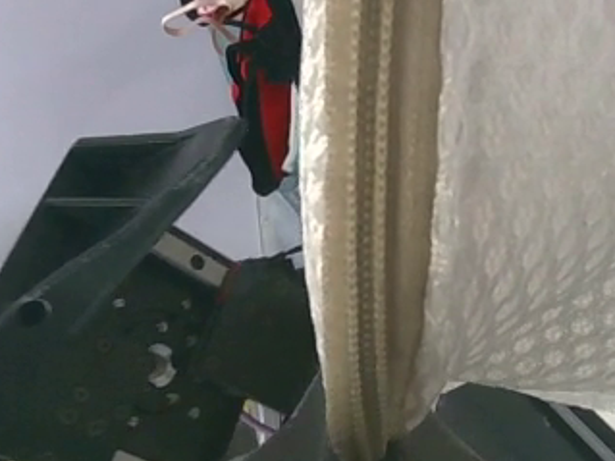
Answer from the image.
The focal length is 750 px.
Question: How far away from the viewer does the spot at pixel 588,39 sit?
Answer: ~101 millimetres

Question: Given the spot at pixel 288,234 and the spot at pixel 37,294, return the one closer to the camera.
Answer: the spot at pixel 37,294

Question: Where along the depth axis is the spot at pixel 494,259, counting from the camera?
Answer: ~106 millimetres

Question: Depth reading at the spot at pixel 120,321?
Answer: ~265 millimetres

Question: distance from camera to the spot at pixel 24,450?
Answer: ~241 millimetres

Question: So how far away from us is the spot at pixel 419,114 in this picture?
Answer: ~91 millimetres

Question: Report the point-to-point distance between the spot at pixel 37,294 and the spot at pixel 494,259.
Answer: ~163 millimetres

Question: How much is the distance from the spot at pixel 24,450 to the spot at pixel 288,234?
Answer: ~652 millimetres

